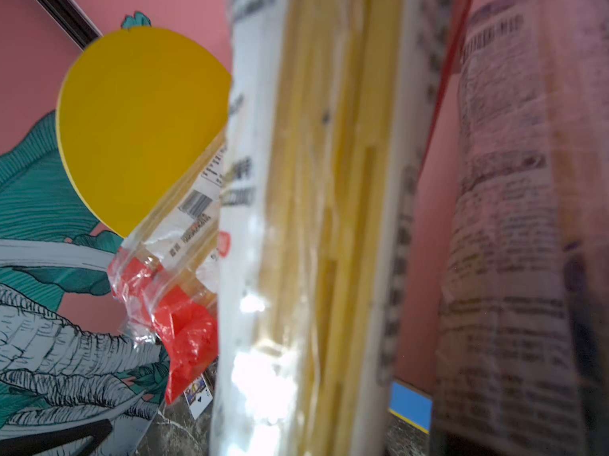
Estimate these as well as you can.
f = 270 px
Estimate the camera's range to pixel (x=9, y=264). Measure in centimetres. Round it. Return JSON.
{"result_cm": 44}
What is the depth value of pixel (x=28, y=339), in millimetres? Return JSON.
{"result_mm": 471}
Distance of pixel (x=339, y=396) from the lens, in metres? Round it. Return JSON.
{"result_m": 0.05}
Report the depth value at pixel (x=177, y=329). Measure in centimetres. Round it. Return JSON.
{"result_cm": 14}
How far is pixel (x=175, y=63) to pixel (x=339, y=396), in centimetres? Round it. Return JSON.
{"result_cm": 30}
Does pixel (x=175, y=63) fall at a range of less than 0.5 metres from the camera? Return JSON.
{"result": true}
